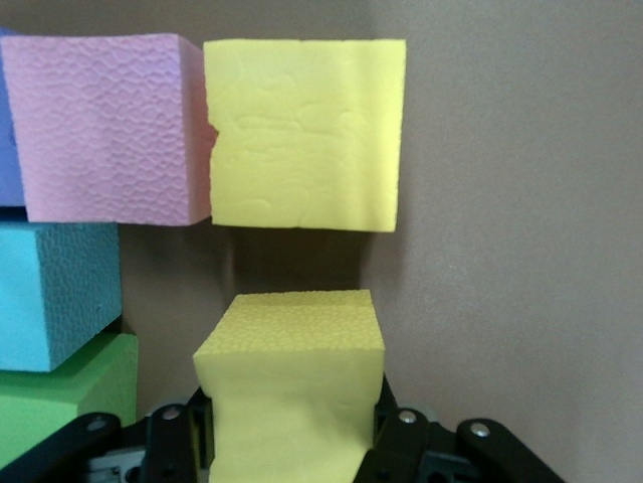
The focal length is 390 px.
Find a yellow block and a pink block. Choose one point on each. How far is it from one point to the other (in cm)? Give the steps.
Yellow block: pixel (290, 382), depth ≈ 11.9 cm
Pink block: pixel (105, 128), depth ≈ 12.5 cm
Gap across the image ≈ 10.0 cm
Depth gap = 12.5 - 11.9 = 0.6 cm
Straight-line distance = sqrt(gap across the image^2 + depth gap^2) = sqrt(10.0^2 + 0.6^2) = 10.0 cm
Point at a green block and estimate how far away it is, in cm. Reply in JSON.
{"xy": [65, 396], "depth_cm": 16.3}
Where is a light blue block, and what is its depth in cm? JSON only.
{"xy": [55, 292], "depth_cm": 15.5}
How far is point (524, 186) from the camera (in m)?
0.174
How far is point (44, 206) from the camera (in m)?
0.132
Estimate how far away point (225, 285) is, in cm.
19.9
